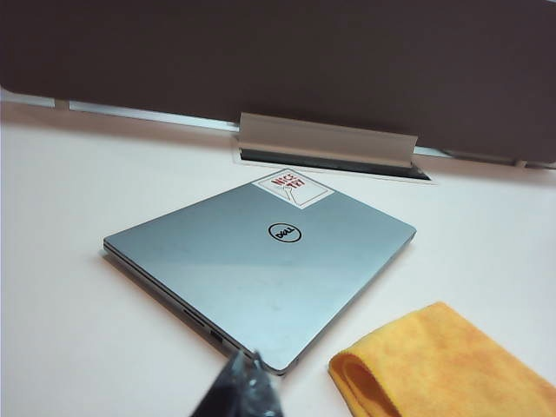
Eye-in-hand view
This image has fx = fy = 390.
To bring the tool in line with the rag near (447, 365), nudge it right.
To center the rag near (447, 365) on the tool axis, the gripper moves 150 millimetres to the right and 210 millimetres down.
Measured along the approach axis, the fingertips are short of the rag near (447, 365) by 176 millimetres.
